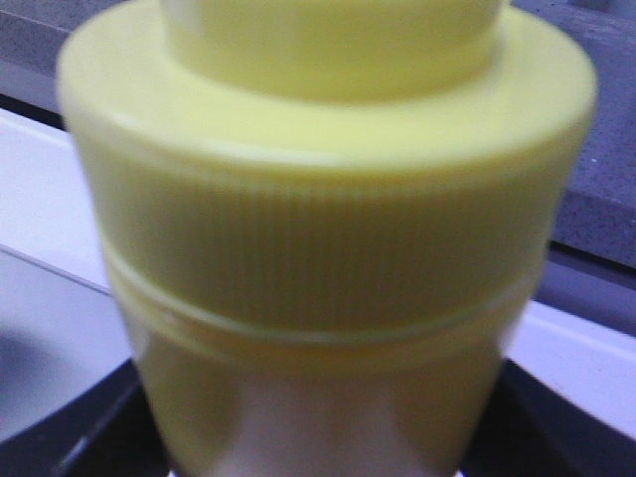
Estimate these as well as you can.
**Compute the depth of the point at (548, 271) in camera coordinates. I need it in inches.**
Approximately 13.9 in

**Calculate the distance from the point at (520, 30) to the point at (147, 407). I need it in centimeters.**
Approximately 11.1 cm

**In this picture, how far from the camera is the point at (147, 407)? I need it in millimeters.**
Approximately 66 mm

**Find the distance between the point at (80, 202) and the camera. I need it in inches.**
Approximately 14.8 in

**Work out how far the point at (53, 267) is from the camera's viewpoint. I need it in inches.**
Approximately 10.5 in

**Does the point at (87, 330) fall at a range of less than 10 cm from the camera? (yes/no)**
No

